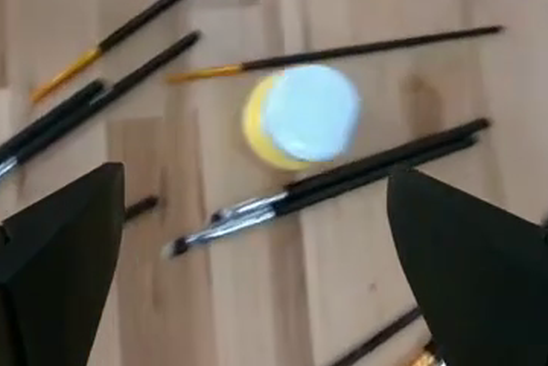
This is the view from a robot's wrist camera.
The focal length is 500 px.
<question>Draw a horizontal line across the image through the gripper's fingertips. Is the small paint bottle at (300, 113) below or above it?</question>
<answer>above</answer>
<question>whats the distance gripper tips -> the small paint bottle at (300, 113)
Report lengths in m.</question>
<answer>0.035</answer>
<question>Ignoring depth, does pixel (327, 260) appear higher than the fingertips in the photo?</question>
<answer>no</answer>
